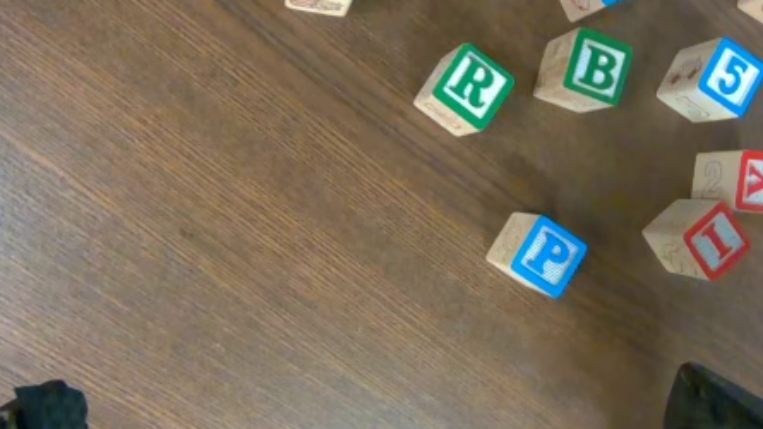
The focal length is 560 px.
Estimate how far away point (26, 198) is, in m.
0.256
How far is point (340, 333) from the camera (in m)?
0.283
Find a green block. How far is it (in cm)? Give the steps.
Location: (474, 84)
Opposite edges: (448, 67), (500, 106)
Apparent span = sqrt((500 - 448)**2 + (106 - 67)**2) = 65 px
True span ~ 3.0 cm
Depth = focal length * true span / apparent span = 560 * 3.0 / 65 = 25.8 cm
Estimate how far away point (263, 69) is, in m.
0.270
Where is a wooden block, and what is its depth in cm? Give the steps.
Location: (710, 84)
Opposite edges: (674, 60), (752, 102)
Apparent span = sqrt((752 - 674)**2 + (102 - 60)**2) = 89 px
True span ~ 4.4 cm
Depth = focal length * true span / apparent span = 560 * 4.4 / 89 = 27.7 cm
